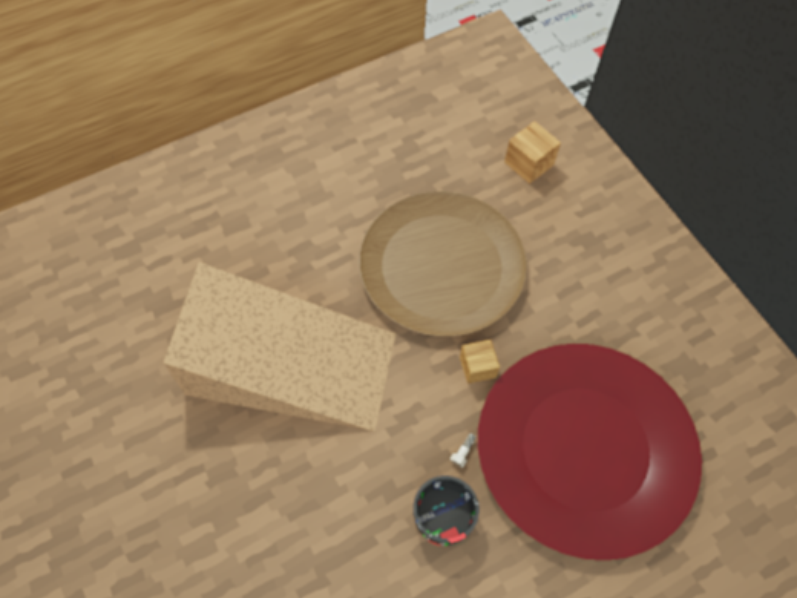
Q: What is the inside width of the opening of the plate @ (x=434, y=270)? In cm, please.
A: 18.2 cm.
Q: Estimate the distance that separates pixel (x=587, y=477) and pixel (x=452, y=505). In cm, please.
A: 13.6 cm.
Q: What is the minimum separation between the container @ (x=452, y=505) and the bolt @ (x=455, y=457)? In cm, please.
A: 2.1 cm.
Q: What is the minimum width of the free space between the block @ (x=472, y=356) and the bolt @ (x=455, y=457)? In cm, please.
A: 5.5 cm.
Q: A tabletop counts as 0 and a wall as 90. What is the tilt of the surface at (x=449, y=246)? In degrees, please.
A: 0 degrees.
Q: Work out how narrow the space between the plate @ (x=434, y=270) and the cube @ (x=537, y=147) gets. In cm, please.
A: 6.4 cm.
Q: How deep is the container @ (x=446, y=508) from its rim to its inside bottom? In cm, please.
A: 2.9 cm.
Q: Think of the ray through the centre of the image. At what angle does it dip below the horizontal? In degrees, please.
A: 62 degrees.
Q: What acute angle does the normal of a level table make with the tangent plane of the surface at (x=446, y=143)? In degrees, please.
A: 90 degrees.
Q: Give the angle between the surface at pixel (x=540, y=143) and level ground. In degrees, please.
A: 0 degrees.
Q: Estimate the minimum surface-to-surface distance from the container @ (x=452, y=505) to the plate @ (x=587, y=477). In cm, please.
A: 1.9 cm.
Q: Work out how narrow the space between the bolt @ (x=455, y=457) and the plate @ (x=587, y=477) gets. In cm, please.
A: 0.5 cm.
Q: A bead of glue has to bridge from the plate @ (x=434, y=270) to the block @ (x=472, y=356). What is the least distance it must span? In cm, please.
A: 1.8 cm.
